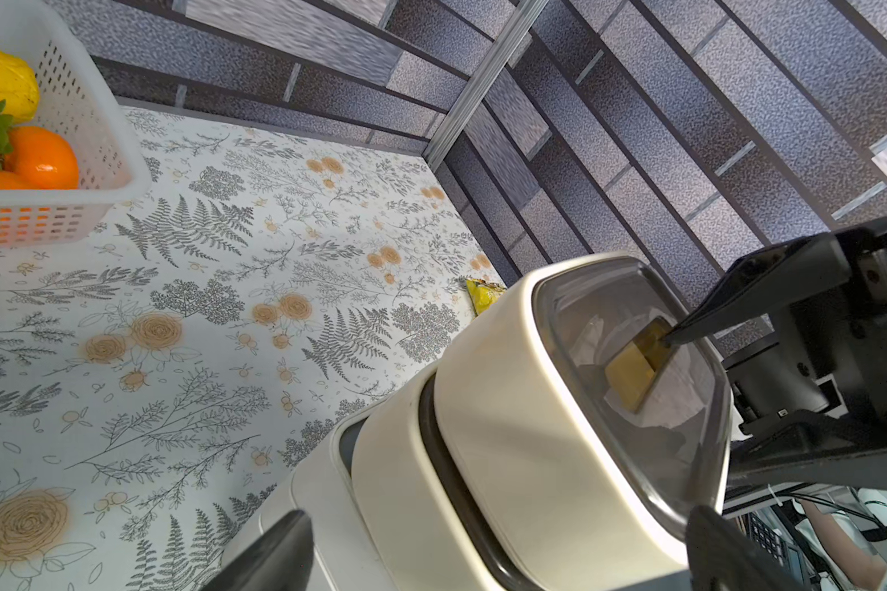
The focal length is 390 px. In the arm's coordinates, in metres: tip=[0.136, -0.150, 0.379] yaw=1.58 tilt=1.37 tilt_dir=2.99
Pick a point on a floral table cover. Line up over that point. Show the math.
Floral table cover: at (156, 357)
Going straight down, the gripper lands: below the image
Offset right in the image ≈ -0.154 m
Offset up in the image ≈ 0.217 m
Image right, in the arm's axes = (cos(yaw), sin(yaw)) = (cos(1.58), sin(1.58)) = (-0.009, 1.000)
Image up, in the arm's axes = (-sin(yaw), cos(yaw)) = (-1.000, -0.009)
Move = offset right × image right + offset up × image up = -0.154 × (-0.009, 1.000) + 0.217 × (-1.000, -0.009) = (-0.216, -0.156) m
New position = tip + move = (0.136, -0.150) + (-0.216, -0.156) = (-0.080, -0.306) m
Distance to move = √((-0.216)² + (-0.156)²) = 0.266 m
Lined up before the move (within 0.02 m)? 0.266 ≥ 0.02, so no
